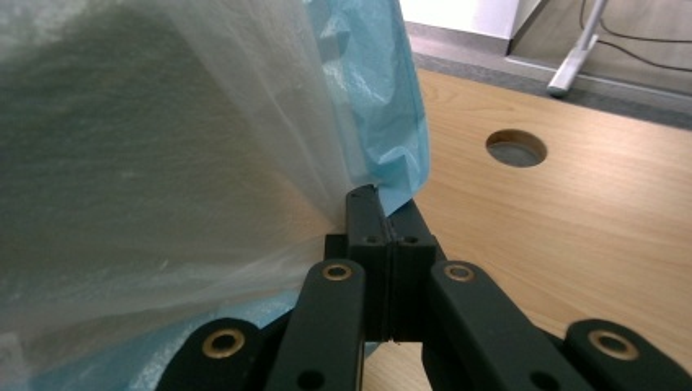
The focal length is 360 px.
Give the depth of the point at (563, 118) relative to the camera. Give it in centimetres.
32.5 cm
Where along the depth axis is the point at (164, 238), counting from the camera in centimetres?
14.8 cm
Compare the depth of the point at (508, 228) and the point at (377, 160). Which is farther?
the point at (508, 228)
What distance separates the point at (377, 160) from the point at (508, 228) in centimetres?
15.2 cm
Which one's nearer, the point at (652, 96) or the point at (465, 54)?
the point at (652, 96)
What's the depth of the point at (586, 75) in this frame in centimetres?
143.2 cm
